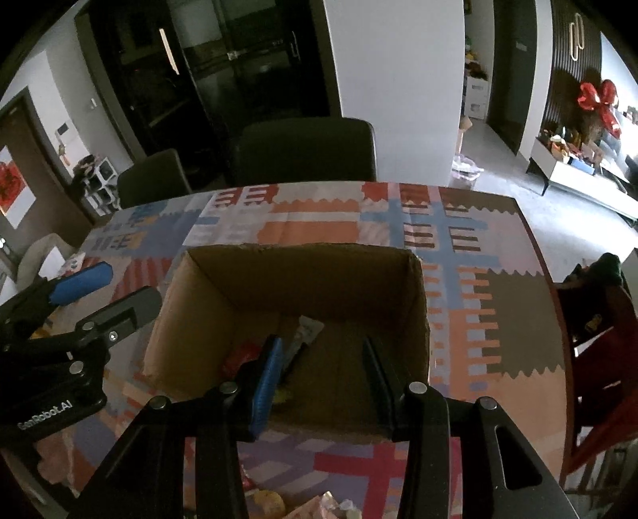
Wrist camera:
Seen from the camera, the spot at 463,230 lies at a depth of 38.5 cm.
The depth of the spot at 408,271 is 20.5 cm.
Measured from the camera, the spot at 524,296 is 29.4 cm away.
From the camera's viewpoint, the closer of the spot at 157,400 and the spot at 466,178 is the spot at 157,400.
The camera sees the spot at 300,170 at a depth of 55.9 cm.
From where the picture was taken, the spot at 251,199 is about 51.9 cm away.
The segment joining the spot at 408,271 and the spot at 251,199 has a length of 42.5 cm.
